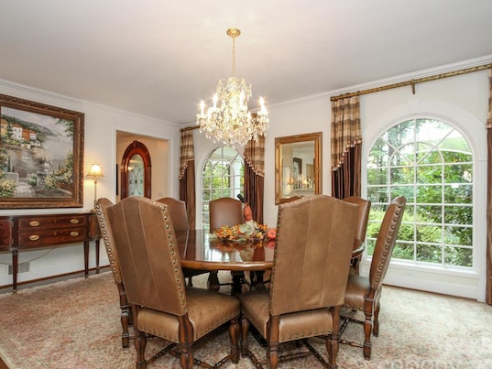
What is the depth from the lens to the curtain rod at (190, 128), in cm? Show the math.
Opposite edges: (179, 130), (199, 126)
True size parallel to the image plane ~ 38.6 cm
Size in the image = sqrt((199 - 179)**2 + (130 - 126)**2) = 20 px
Focal length ~ 290 px
Depth = focal length * true size / size in the image = 290 * 38.6 / 20 = 559.7 cm
